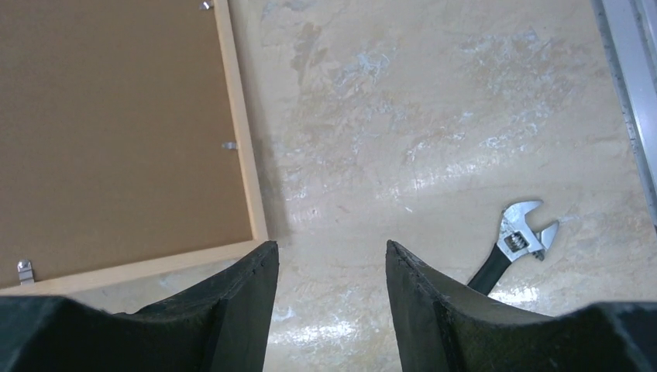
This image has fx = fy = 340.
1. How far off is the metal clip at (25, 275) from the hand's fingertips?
About 33.5 centimeters.
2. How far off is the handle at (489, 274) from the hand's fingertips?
About 25.0 centimeters.
